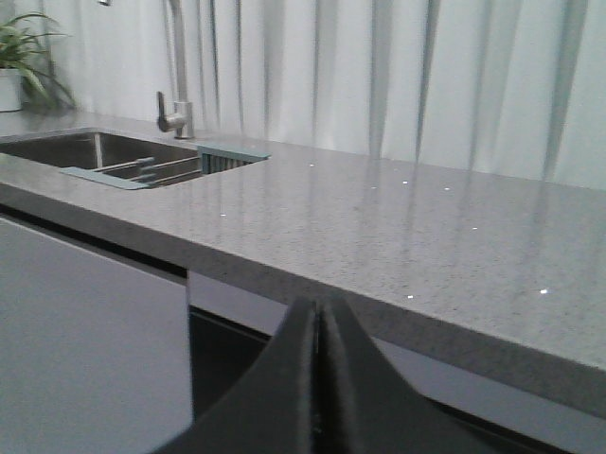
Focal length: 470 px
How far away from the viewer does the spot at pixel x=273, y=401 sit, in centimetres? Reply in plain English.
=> It's roughly 7.2 centimeters from the lens.
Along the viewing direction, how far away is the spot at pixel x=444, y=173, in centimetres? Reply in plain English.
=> Its depth is about 90.2 centimeters.
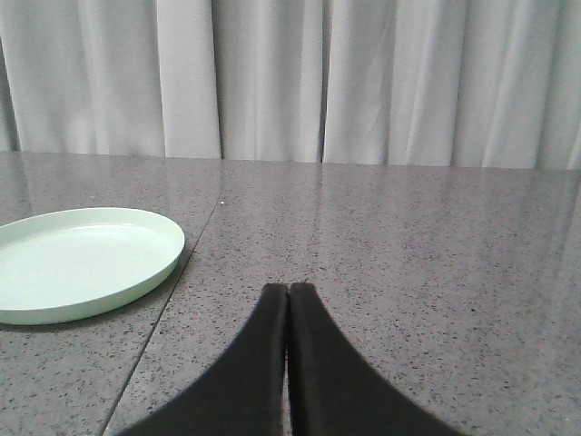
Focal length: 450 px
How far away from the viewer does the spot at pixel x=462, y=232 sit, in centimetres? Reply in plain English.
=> It's roughly 47.0 centimeters from the lens.
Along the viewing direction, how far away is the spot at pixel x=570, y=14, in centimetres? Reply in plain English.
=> Its depth is about 65.1 centimeters.
